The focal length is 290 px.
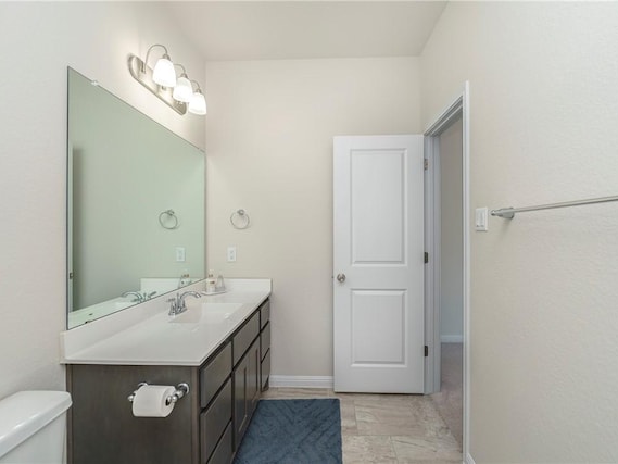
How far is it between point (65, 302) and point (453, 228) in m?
3.42

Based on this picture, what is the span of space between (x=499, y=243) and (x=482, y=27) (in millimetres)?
1055

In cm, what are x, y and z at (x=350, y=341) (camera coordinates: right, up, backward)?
(33, -88, -232)

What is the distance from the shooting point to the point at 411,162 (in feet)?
7.37

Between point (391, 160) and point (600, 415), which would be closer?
point (600, 415)

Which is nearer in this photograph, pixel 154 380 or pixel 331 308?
pixel 154 380

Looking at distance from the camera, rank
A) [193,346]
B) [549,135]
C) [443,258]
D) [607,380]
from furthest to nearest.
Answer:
[443,258]
[193,346]
[549,135]
[607,380]

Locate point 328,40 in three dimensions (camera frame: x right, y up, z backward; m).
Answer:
(0.15, 1.46, -2.21)

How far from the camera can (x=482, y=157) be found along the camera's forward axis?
1.41 meters

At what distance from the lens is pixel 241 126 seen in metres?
2.50

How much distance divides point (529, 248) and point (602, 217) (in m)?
0.30

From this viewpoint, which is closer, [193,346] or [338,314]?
[193,346]

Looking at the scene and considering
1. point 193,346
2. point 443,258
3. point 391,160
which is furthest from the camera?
point 443,258

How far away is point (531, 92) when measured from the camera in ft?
3.51

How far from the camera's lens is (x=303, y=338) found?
8.10ft

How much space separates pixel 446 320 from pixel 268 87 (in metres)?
3.13

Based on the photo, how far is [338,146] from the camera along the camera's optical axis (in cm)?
228

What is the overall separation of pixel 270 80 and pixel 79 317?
7.12 ft

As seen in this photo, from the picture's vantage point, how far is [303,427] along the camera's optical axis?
192 cm

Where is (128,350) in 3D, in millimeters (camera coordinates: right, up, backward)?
(-750, -493, -1217)

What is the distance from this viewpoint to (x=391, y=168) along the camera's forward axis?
89.2 inches

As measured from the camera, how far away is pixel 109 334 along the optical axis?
136 cm

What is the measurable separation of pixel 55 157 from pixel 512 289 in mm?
1883
